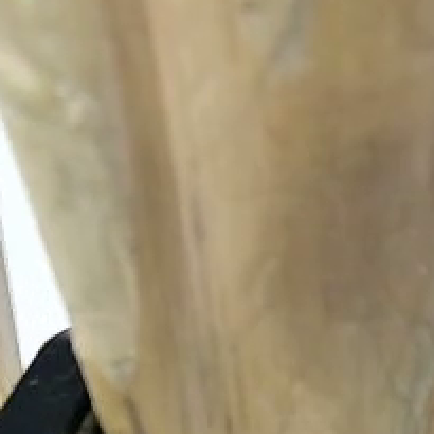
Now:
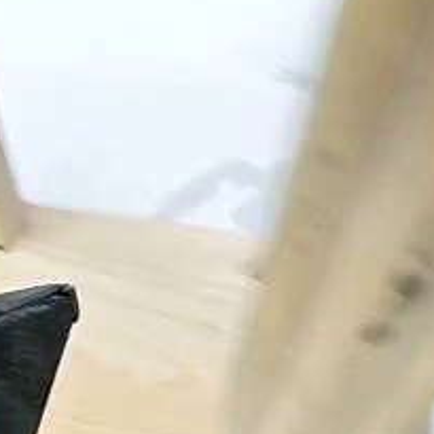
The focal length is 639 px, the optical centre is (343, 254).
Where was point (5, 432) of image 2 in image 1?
on the gripper
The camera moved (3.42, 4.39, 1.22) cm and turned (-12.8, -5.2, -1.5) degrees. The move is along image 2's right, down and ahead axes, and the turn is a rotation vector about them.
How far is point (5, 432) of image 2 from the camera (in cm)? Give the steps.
In image 1: it moves with the camera, so can't triangulate
Estimated depth ≈ 8.0 cm
